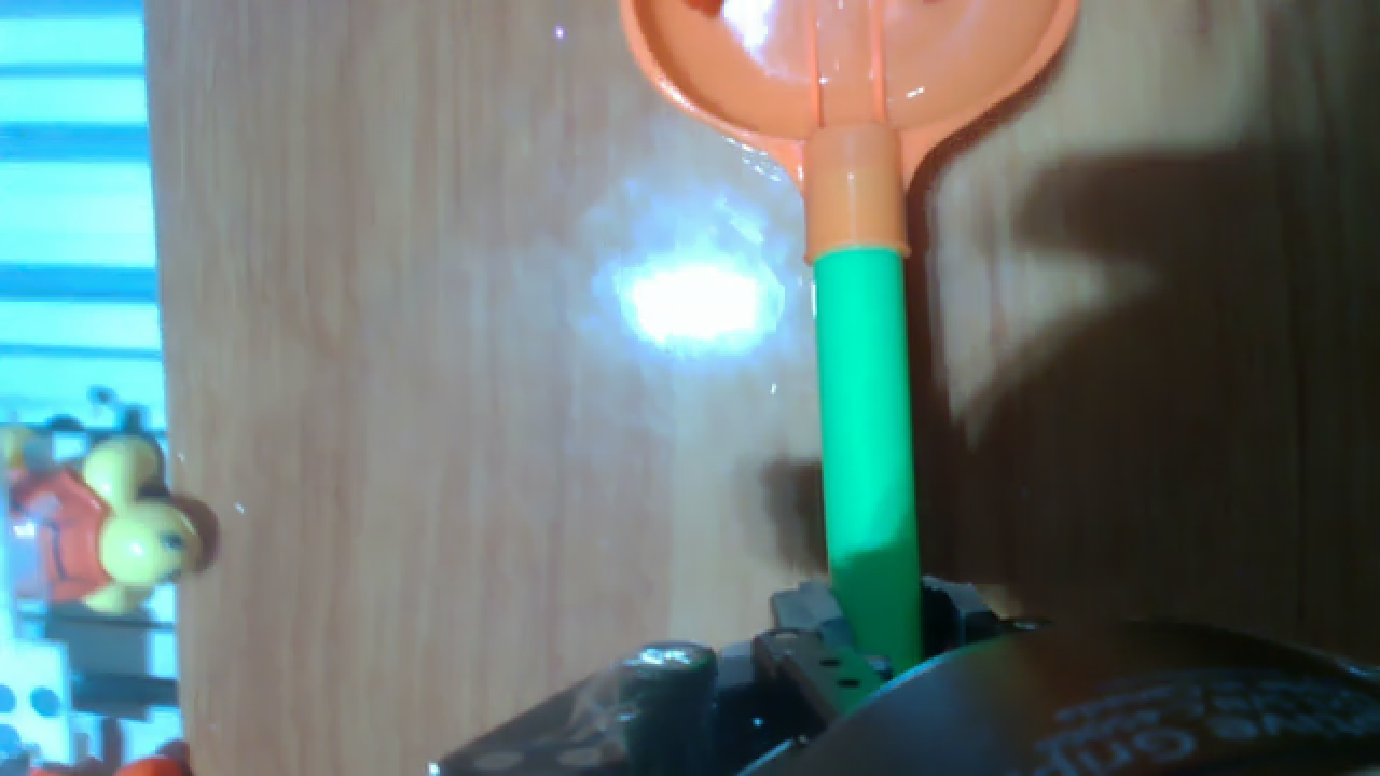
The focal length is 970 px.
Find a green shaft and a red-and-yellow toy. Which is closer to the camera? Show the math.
Green shaft: pixel (859, 287), depth ≈ 18.5 cm
Red-and-yellow toy: pixel (108, 539), depth ≈ 29.8 cm
Compare the depths: 18.5 < 29.8
Answer: green shaft
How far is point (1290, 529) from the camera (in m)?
0.270
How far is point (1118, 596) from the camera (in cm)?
27.9
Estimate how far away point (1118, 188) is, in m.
0.265
